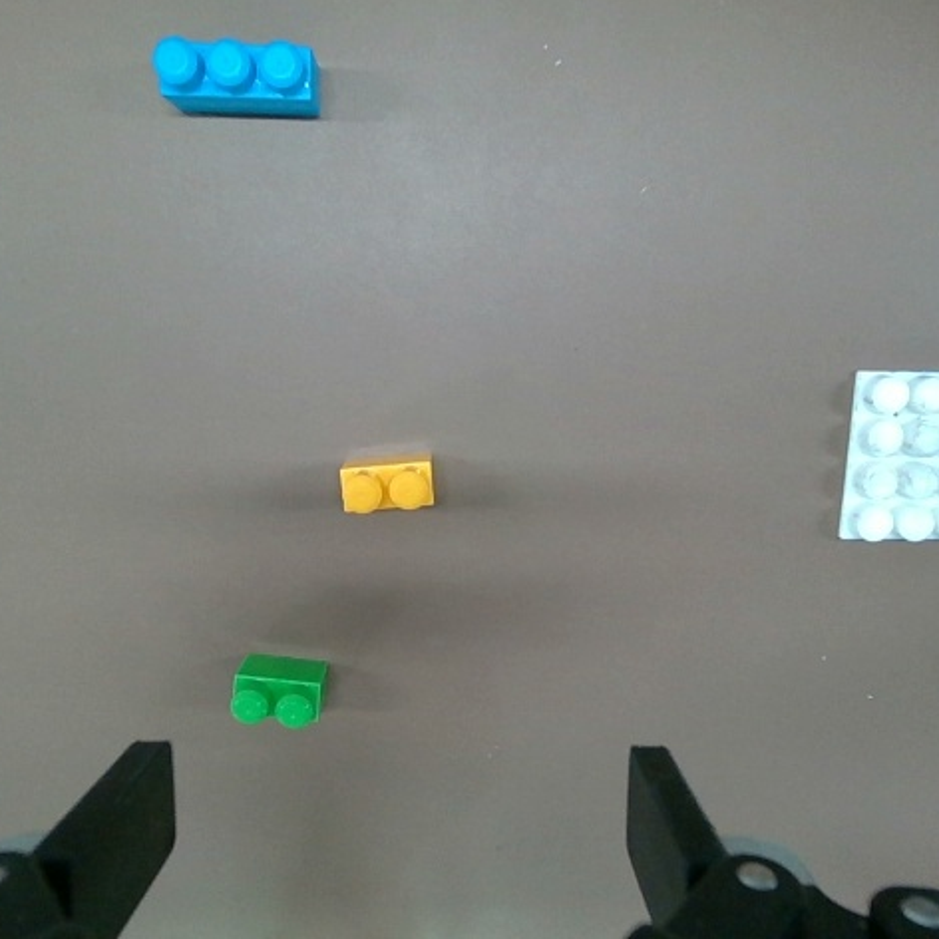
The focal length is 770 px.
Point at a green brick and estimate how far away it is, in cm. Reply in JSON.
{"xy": [273, 685], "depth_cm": 55.4}
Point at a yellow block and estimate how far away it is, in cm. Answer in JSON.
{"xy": [375, 482], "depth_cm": 52.3}
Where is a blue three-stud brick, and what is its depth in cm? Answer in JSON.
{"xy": [233, 78], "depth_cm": 46.5}
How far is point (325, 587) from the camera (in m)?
0.58
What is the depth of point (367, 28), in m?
0.51
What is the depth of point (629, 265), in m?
0.54
